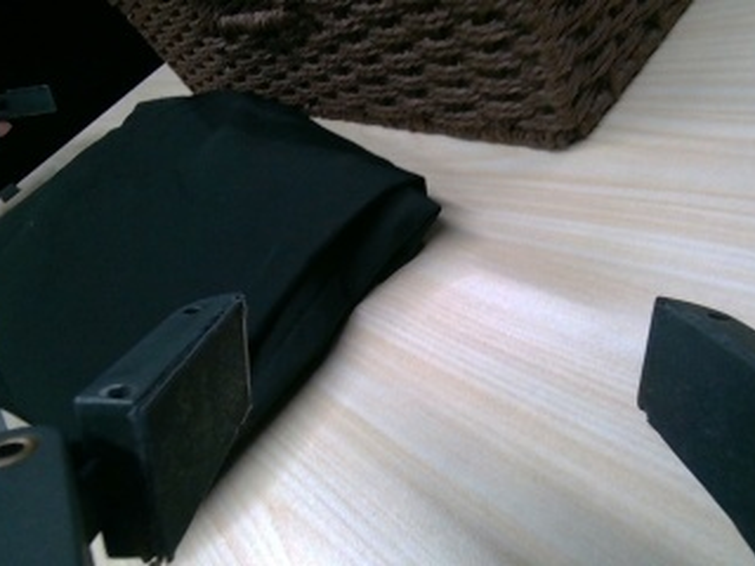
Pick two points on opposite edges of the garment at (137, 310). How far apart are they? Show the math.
Physical size ≈ 18.2 cm
Opposite edges: (24, 418), (328, 132)
Size in pixels = √((328 - 24)² + (418 - 132)²) = 417 px
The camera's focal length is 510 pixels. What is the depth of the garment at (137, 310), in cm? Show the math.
Depth = focal length × physical size / size in pixels = 510 × 18.2 / 417 = 22.3 cm
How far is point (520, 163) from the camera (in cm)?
21.5
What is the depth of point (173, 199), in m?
0.260
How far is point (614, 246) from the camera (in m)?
0.167
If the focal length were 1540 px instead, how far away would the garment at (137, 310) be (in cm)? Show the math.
Depth = focal length × physical size / size in pixels = 1540 × 18.2 / 417 = 67.2 cm
